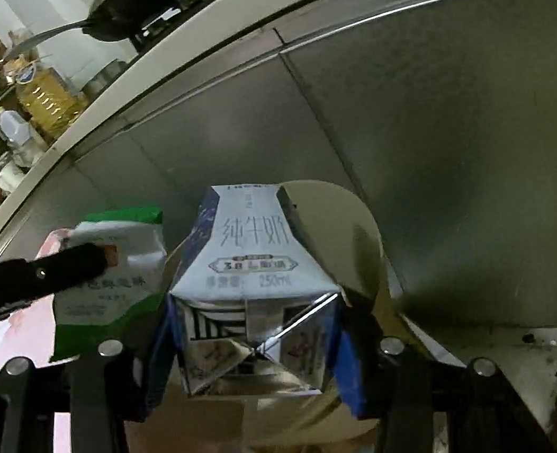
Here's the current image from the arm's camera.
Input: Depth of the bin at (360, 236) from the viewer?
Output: Roughly 0.197 meters.
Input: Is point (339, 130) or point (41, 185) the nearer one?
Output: Point (339, 130) is closer.
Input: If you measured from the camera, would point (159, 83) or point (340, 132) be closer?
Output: Point (340, 132) is closest.
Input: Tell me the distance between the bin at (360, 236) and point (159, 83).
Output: Around 0.360 meters, point to point.
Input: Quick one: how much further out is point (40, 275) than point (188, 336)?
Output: Point (40, 275) is farther by 0.026 meters.
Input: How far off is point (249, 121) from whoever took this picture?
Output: Point (249, 121) sits about 0.389 meters away.
